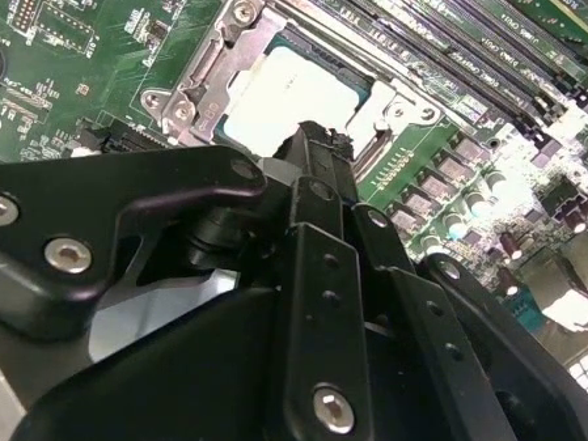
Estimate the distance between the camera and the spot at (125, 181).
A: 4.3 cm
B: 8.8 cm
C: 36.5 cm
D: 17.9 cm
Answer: B: 8.8 cm
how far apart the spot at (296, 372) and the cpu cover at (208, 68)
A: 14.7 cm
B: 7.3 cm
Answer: A: 14.7 cm
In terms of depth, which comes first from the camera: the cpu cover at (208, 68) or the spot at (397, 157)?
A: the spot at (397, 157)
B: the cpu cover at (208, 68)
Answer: B: the cpu cover at (208, 68)
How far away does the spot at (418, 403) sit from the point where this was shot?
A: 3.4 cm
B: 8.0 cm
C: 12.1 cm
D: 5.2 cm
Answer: B: 8.0 cm
